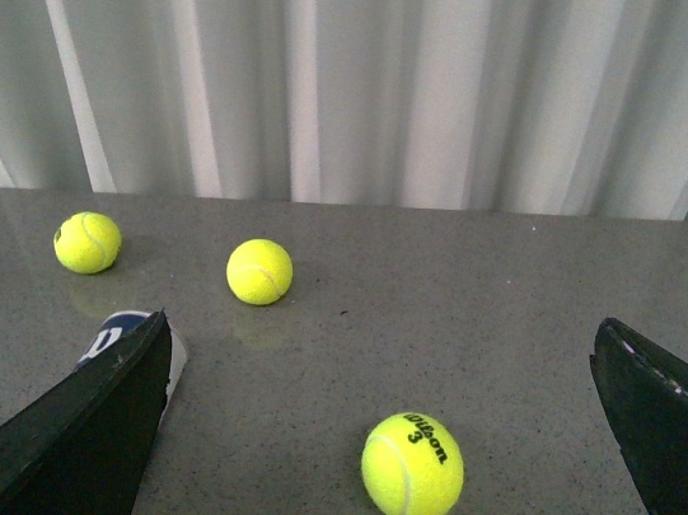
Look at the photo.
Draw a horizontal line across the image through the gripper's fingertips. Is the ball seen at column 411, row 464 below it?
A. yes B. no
A
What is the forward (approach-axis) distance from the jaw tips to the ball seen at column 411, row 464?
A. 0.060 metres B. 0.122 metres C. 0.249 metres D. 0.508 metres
B
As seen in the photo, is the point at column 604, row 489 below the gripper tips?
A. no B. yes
B
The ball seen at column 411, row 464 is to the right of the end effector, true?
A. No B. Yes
B
